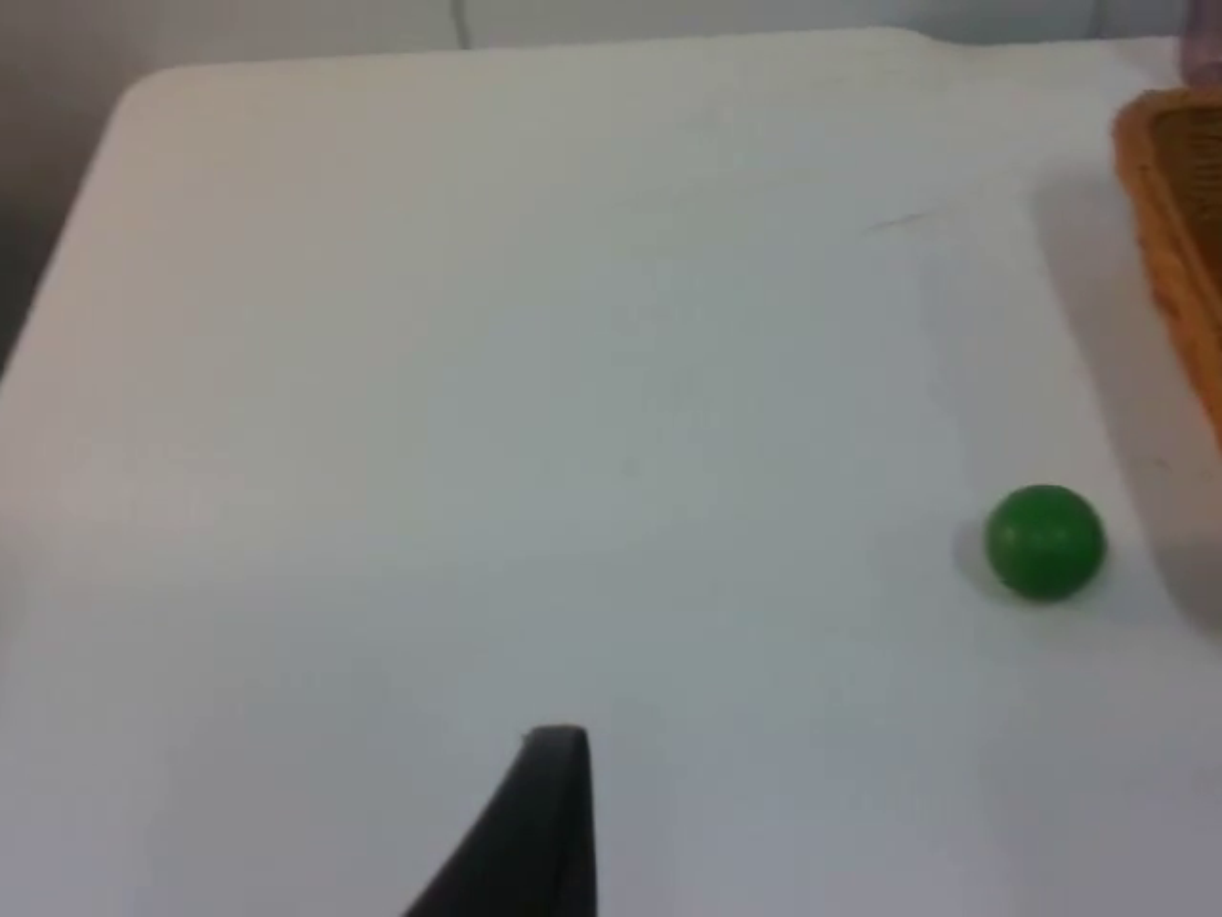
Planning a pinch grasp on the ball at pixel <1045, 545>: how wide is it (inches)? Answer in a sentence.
The ball at pixel <1045, 545> is approximately 1.8 in in width.
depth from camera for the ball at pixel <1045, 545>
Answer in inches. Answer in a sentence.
The depth of the ball at pixel <1045, 545> is 17.3 in.
